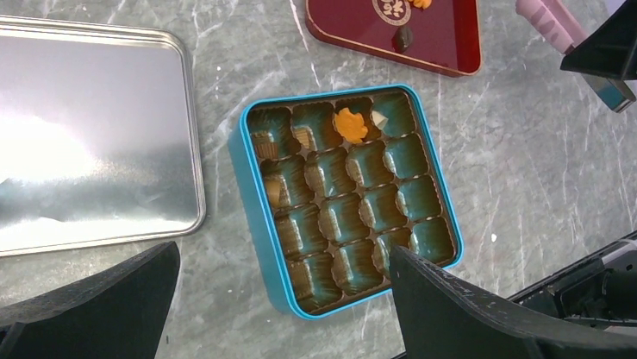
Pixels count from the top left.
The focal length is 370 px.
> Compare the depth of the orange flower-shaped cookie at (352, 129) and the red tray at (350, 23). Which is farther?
red tray
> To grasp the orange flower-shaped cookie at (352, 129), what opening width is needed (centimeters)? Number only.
3.5
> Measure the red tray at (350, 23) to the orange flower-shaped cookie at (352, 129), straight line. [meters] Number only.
0.146
